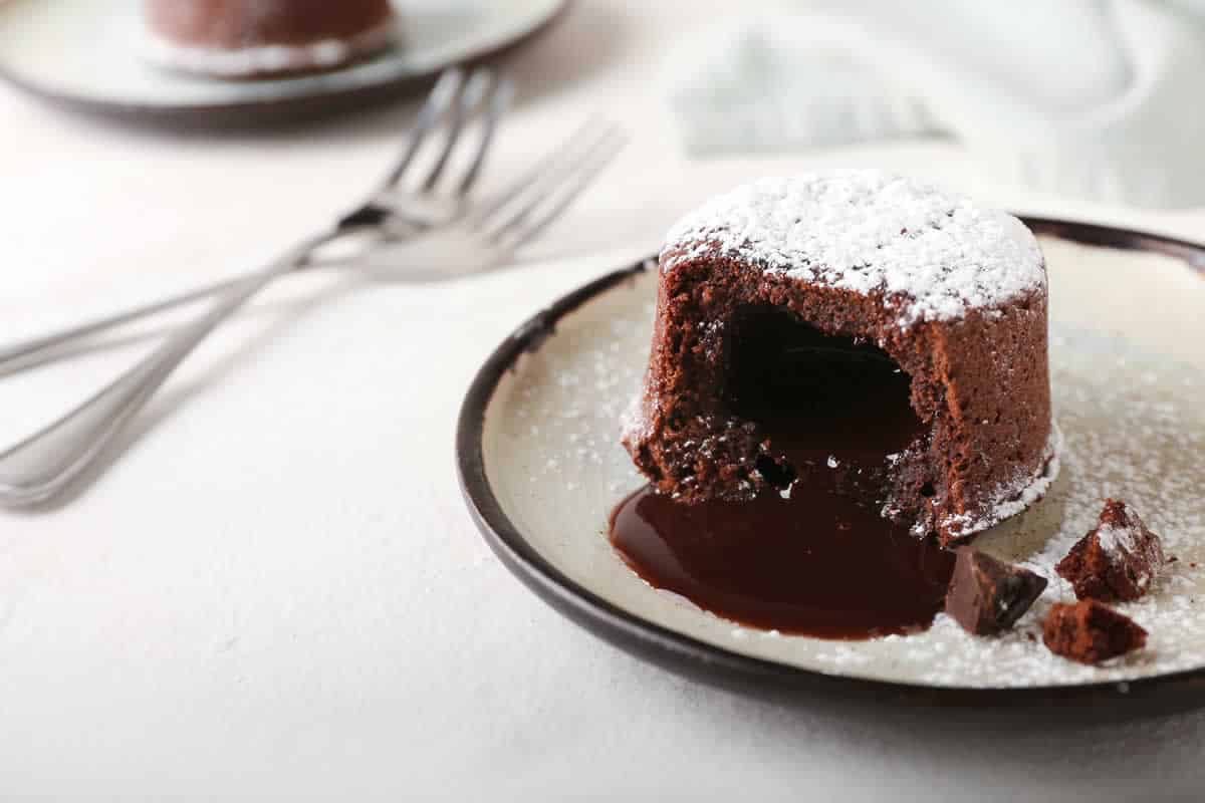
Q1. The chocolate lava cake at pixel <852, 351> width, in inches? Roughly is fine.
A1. about 3 in

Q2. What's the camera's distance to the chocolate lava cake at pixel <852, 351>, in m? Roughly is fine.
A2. about 0.38 m

